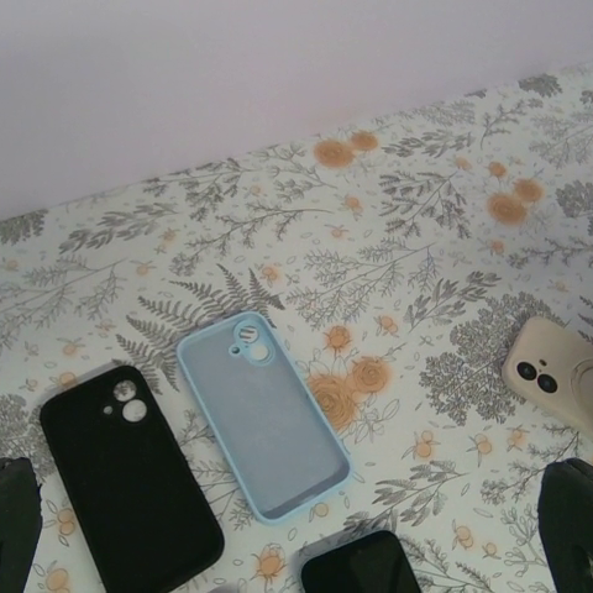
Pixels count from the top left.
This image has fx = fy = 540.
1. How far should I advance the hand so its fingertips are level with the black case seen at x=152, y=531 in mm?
172 mm
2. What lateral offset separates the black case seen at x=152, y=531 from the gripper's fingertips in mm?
Left: 86 mm
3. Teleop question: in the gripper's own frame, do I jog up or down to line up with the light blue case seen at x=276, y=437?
Down
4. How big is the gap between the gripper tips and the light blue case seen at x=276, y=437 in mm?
298 mm
